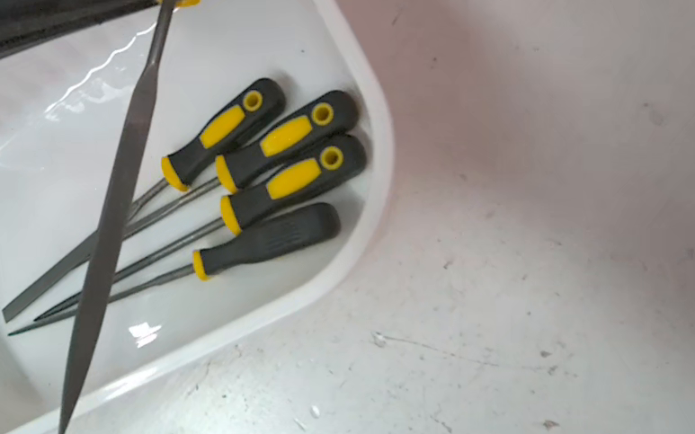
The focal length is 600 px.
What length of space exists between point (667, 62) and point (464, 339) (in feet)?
0.363

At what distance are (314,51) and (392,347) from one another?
0.381ft

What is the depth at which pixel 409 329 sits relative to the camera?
250 mm

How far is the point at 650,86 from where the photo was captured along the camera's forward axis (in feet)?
0.798

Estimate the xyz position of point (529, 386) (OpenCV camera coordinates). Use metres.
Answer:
(0.055, 0.051, 0.241)

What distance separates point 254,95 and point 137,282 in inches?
3.91

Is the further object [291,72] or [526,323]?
[291,72]

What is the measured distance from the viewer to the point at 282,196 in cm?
24.5

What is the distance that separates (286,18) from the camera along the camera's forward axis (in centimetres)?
27.1

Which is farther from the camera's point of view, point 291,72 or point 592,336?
point 291,72

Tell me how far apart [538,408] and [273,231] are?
0.338ft

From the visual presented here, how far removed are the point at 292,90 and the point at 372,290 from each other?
8.4 centimetres

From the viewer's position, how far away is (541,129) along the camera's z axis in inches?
9.77

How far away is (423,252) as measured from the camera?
0.251m

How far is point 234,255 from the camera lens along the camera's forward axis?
0.256m

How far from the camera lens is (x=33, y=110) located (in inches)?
11.36

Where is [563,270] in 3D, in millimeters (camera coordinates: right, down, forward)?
(68, 15, 243)

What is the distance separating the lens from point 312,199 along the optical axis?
25.4 centimetres

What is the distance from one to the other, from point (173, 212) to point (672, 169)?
0.599 ft

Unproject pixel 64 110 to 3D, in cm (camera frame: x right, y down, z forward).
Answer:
(-14.8, -5.1, 29.2)

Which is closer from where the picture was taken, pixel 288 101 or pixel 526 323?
pixel 526 323
